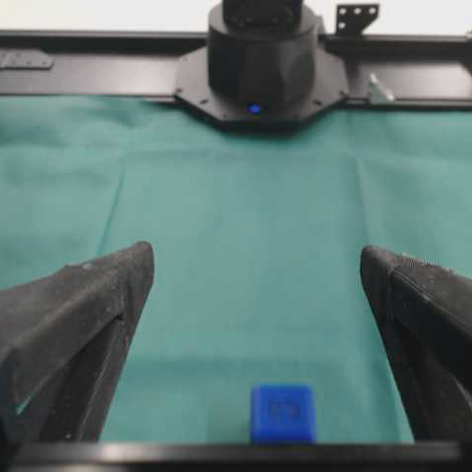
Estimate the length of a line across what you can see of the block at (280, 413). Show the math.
True span ≈ 4.0 cm
Edge pixels: (251, 413), (315, 413)
Span in the image = 315 - 251 = 64 px
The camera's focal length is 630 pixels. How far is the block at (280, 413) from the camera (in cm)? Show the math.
Depth = focal length × true span / span in the image = 630 × 4.0 / 64 = 39.4 cm
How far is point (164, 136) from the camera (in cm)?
68.3
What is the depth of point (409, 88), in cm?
76.5
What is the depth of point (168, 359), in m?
0.47
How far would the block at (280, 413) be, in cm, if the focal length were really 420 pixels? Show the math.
Depth = focal length × true span / span in the image = 420 × 4.0 / 64 = 26.2 cm
